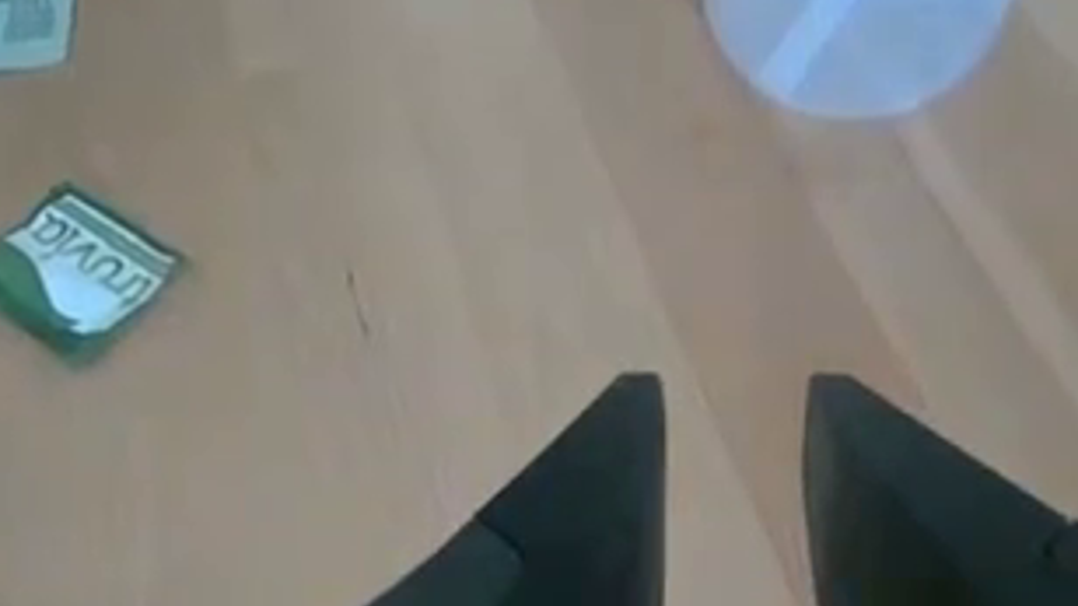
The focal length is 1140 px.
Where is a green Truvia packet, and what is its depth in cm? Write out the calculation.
Location: (71, 271)
Endpoints: (25, 326), (111, 211)
Size in the image = sqrt((111 - 25)**2 + (326 - 211)**2) = 144 px
True size ~ 3.7 cm
Distance from the camera = focal length * true size / size in the image = 1140 * 3.7 / 144 = 29.3 cm
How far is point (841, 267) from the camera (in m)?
0.293
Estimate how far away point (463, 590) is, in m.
0.063
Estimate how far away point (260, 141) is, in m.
0.327
